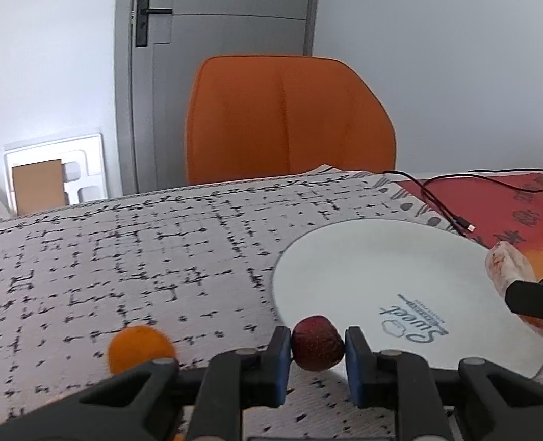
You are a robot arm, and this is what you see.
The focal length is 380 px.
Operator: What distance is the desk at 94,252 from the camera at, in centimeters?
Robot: About 34.1 cm.
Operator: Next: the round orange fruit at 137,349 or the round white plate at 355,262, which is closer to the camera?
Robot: The round orange fruit sits closer.
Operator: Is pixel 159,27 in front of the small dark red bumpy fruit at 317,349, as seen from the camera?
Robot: No.
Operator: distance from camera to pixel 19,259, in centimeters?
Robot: Looks like 32.6 cm.
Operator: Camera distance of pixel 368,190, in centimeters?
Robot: About 48.2 cm from the camera.
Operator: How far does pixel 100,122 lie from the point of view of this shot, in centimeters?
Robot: It's about 148.7 cm away.
